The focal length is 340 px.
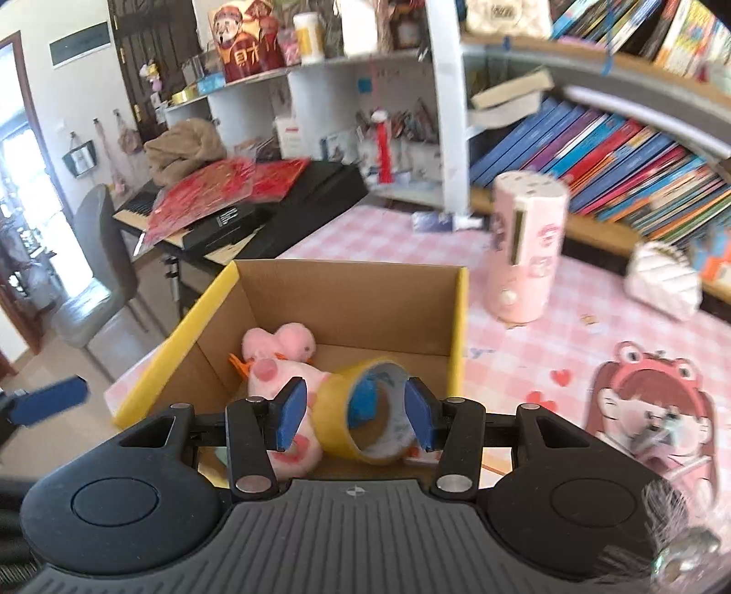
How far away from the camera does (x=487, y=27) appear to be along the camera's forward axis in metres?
0.33

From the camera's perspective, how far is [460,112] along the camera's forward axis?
17.50 inches

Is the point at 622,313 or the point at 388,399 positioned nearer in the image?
the point at 388,399

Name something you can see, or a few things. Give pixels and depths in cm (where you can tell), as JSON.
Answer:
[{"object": "pink cylindrical humidifier", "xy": [526, 251], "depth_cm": 31.2}, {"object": "pink cartoon mat", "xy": [653, 411]}, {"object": "pink plush toy", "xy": [279, 354]}, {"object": "white quilted pouch", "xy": [662, 278]}]

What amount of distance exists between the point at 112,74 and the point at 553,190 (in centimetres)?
264.2

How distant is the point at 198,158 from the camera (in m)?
0.90

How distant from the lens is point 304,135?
757 mm

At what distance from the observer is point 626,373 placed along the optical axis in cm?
28.8

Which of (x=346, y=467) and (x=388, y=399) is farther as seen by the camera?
(x=388, y=399)

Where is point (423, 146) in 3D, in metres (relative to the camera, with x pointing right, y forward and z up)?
(0.152, 0.681, 0.345)

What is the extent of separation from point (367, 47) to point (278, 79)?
71.4 centimetres

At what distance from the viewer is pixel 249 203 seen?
0.62m

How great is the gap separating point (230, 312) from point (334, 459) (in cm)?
18.2

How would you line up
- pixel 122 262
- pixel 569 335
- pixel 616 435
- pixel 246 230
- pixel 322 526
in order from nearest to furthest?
pixel 322 526 < pixel 616 435 < pixel 569 335 < pixel 246 230 < pixel 122 262

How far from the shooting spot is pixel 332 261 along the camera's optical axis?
1.039ft

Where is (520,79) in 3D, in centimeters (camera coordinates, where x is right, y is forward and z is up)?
(25.6, 39.4, 34.5)

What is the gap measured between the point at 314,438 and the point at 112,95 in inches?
101.87

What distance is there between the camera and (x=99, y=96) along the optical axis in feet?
4.89
